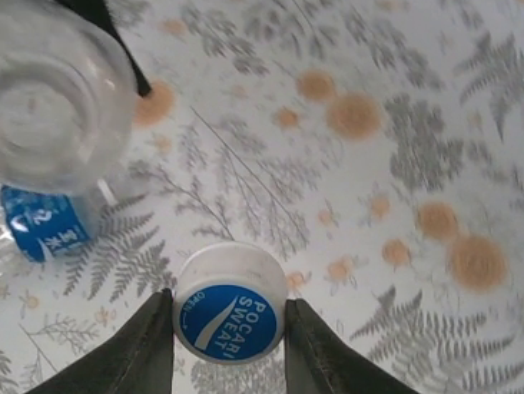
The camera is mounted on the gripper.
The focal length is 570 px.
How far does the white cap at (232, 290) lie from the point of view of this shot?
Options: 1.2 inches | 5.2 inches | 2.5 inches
5.2 inches
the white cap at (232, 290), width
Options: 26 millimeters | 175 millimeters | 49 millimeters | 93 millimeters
26 millimeters
